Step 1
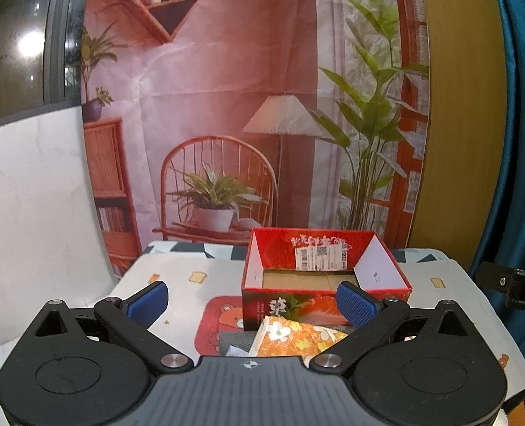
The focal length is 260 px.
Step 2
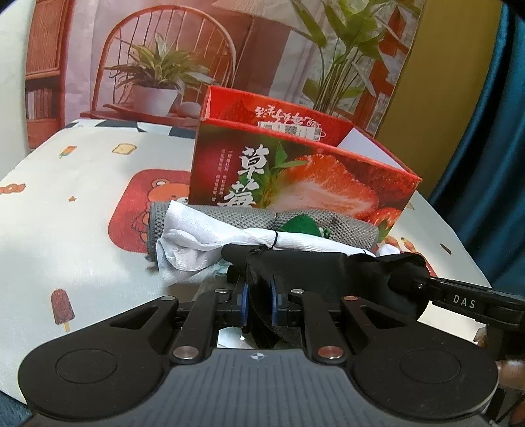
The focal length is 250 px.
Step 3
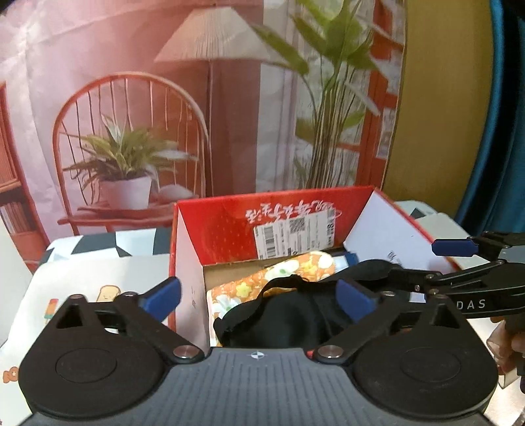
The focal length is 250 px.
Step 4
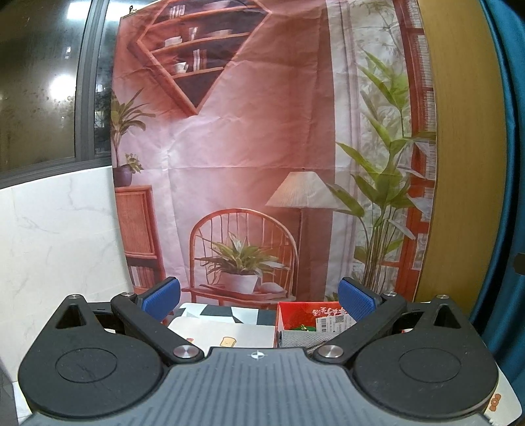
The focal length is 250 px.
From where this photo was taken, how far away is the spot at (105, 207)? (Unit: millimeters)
1081 millimetres

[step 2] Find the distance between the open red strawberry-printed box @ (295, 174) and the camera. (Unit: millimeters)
261 millimetres

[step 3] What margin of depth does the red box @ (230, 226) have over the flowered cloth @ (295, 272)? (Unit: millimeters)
56 millimetres

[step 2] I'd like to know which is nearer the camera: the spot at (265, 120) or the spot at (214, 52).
the spot at (265, 120)

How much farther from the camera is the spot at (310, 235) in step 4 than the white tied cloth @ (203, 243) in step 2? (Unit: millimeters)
663 millimetres

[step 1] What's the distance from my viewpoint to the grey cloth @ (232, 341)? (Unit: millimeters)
397 millimetres

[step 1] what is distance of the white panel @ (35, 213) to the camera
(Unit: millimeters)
844 millimetres

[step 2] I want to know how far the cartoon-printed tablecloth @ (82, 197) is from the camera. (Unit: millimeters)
263 millimetres

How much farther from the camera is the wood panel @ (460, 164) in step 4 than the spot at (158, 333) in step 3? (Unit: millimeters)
548 millimetres

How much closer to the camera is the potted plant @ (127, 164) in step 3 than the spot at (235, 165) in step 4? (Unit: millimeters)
326 millimetres

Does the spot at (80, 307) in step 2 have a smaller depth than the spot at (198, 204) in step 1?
yes

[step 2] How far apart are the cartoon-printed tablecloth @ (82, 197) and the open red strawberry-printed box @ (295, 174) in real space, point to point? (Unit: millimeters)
279 millimetres

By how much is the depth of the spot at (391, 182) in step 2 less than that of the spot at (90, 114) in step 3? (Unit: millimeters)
145 millimetres

